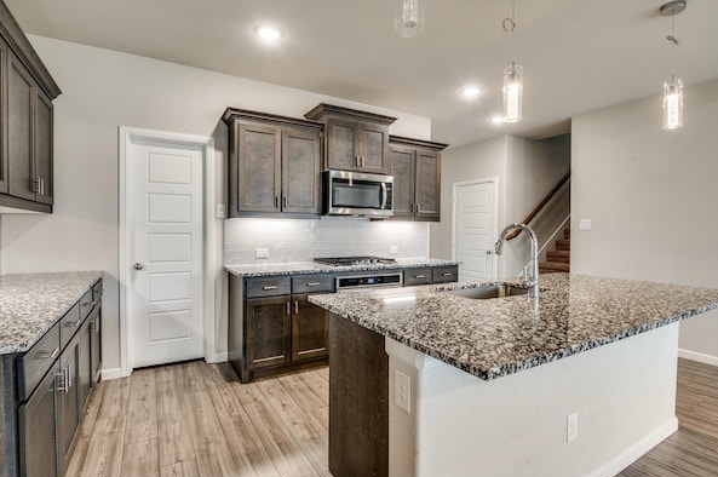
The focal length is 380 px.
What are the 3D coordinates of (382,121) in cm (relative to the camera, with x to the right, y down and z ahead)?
(23, -120, 389)

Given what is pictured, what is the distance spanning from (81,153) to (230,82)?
1.39 metres

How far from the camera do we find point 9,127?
6.71 feet

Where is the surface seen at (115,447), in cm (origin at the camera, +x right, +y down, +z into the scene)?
(-138, 118, 215)

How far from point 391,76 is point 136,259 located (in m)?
2.83

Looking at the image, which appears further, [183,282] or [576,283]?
[183,282]

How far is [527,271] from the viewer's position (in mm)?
2042

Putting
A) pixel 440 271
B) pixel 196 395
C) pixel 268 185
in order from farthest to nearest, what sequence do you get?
pixel 440 271, pixel 268 185, pixel 196 395

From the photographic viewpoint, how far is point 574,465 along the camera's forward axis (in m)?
1.73

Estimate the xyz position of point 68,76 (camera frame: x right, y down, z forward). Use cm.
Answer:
(-229, -127, 297)

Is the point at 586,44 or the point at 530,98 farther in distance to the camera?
the point at 530,98

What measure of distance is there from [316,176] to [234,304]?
140 cm

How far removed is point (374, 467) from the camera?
153 cm

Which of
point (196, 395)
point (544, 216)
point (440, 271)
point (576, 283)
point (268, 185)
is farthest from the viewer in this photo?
point (544, 216)

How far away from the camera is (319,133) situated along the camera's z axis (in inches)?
143

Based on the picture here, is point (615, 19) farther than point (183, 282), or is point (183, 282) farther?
point (183, 282)

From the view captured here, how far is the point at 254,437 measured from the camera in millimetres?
2272

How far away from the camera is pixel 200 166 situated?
11.6 feet

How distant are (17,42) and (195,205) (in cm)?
167

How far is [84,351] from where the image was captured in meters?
2.25

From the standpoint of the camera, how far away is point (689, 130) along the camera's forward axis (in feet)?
12.1

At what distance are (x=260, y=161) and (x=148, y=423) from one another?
6.99 ft

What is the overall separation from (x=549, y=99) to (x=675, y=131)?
3.98 ft
